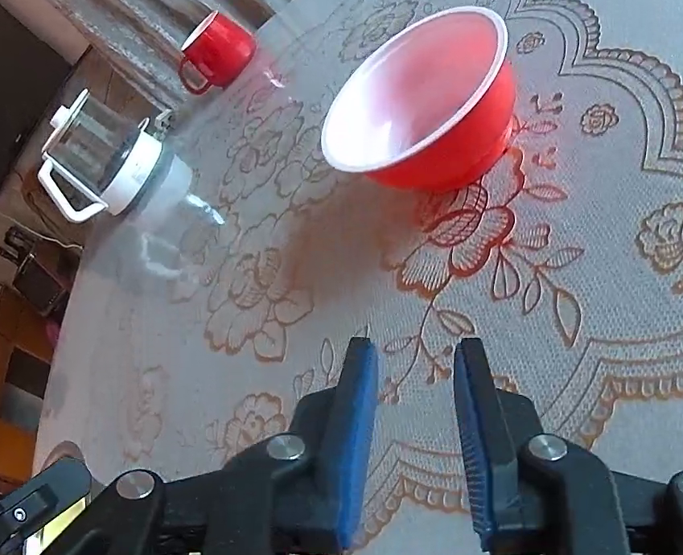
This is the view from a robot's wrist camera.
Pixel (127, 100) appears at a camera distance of 191 cm.
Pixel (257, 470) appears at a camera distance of 8 cm.
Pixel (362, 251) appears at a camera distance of 28 cm.
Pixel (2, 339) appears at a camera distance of 247 cm.
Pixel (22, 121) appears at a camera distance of 189 cm.
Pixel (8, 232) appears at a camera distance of 233 cm.
